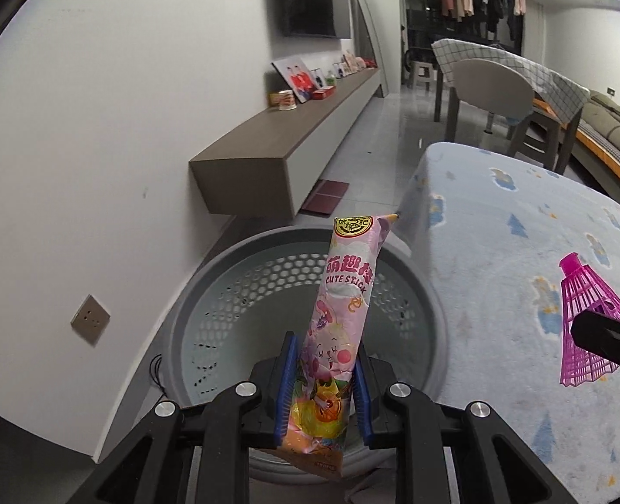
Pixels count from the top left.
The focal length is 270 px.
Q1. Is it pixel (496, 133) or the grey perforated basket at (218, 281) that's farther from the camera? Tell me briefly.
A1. Pixel (496, 133) is more distant.

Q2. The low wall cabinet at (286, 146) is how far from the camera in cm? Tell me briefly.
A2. It's roughly 68.9 centimeters from the lens.

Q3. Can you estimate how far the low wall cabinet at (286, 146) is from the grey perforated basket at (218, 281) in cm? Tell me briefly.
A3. Approximately 51.1 centimeters.

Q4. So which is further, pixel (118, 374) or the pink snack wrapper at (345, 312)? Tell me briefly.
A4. I think pixel (118, 374).

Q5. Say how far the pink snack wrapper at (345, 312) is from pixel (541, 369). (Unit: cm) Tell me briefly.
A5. Close to 23.6 centimeters.

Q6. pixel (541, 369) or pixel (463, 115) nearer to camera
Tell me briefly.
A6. Pixel (541, 369) is nearer.

